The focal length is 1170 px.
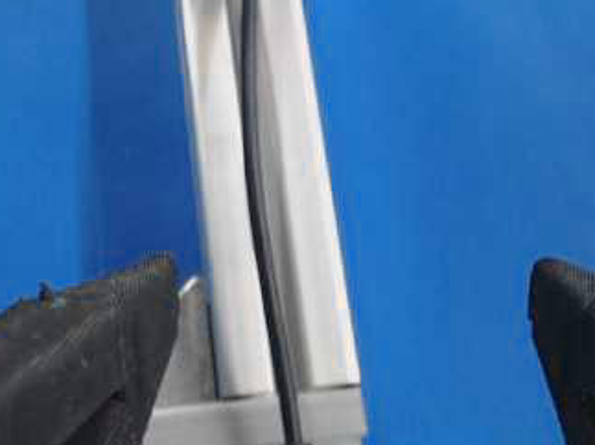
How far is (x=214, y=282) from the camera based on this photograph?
24.6 cm

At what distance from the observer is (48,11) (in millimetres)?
306

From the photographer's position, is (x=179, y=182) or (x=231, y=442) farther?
(x=179, y=182)

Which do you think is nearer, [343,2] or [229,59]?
[229,59]

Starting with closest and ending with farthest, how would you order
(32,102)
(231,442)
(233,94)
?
(231,442) < (233,94) < (32,102)

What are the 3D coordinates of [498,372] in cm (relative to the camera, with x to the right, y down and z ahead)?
(4.7, 3.5, 27.3)

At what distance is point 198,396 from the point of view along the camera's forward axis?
0.778 feet

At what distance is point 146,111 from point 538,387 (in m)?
0.118

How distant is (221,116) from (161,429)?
0.075 metres

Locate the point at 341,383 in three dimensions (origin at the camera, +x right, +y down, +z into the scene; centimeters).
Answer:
(0.9, 3.2, 23.5)

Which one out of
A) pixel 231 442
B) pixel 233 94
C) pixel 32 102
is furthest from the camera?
pixel 32 102

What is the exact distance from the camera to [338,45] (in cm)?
31.2

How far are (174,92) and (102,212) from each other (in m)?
0.039

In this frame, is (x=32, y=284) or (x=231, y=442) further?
(x=32, y=284)

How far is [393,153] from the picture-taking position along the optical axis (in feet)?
0.978

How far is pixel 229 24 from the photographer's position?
0.905 feet

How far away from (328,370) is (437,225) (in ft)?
0.222

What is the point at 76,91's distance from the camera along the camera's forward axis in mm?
296

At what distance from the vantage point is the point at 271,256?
0.771 feet

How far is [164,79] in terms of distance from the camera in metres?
0.300

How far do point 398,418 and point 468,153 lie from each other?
75 millimetres

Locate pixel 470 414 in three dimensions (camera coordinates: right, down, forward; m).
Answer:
(0.040, 0.044, 0.268)
